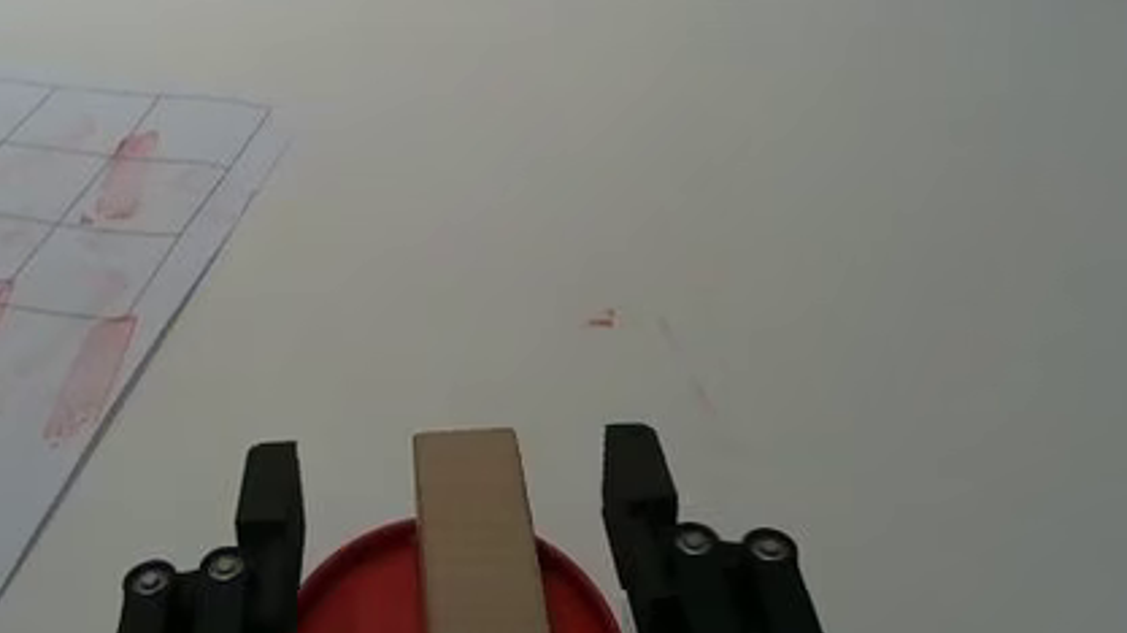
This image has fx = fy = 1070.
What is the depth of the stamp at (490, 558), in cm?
14.8
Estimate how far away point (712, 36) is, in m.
0.351
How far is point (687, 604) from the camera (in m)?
0.141
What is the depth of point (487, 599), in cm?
14.4
